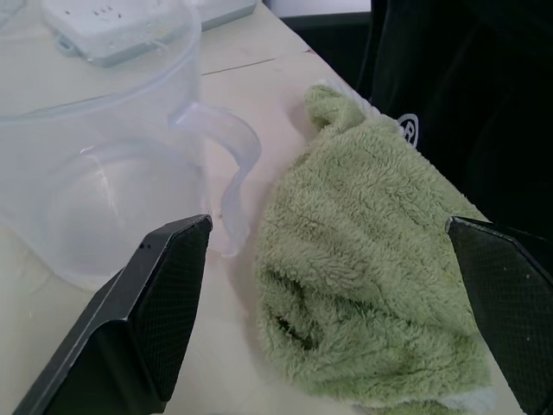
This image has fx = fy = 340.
Question: If you measured from the camera, would the surface at (229,61) or the surface at (361,292) be closer?
Answer: the surface at (361,292)

Question: What's the range from the camera to the surface at (540,316) (centimetres)?
Answer: about 6.4 centimeters

Question: quick check: the surface at (285,149) or the surface at (332,349) closer to cam?
Answer: the surface at (332,349)

Question: From the camera, how far is the surface at (422,229) (centimetres)?
Answer: about 16.6 centimeters

Question: From the camera, how far is the surface at (296,191) (centimetres)?
Answer: about 16.3 centimeters

Question: I'd like to know the distance between the surface at (229,61) and the surface at (296,191). (Unit: centimetres)
Answer: about 19.8 centimeters

